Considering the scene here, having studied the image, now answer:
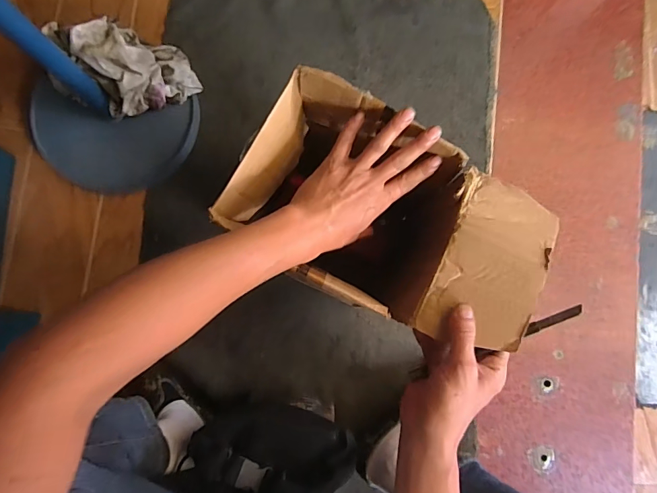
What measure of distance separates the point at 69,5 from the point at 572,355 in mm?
1213

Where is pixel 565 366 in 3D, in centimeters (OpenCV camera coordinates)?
(45.7, 23.2, 79.9)

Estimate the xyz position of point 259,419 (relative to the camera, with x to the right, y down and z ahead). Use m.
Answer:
(-0.103, 0.257, 0.616)

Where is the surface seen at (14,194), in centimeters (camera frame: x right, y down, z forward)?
(-59.9, -9.8, 79.0)

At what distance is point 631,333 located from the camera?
0.812m

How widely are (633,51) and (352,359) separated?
868mm

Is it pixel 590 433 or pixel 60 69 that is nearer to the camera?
pixel 60 69

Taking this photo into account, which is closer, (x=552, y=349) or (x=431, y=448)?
(x=431, y=448)

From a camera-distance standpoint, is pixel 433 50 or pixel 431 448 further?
pixel 433 50

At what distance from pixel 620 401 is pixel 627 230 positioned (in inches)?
13.15

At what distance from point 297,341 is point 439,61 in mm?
637

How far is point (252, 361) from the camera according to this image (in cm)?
76.7

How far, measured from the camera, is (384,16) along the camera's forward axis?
0.854 m

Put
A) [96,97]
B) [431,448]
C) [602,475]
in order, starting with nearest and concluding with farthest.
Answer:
1. [431,448]
2. [96,97]
3. [602,475]

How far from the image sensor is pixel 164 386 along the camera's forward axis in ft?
2.318

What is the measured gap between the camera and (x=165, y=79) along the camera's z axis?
73.7cm

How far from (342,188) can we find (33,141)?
69.2 cm

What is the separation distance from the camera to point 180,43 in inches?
32.41

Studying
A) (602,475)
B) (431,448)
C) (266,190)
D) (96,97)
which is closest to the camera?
(431,448)

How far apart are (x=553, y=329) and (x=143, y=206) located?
833mm

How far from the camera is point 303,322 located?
2.565 feet

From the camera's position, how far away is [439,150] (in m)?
0.457

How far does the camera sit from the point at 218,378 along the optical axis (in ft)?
2.466
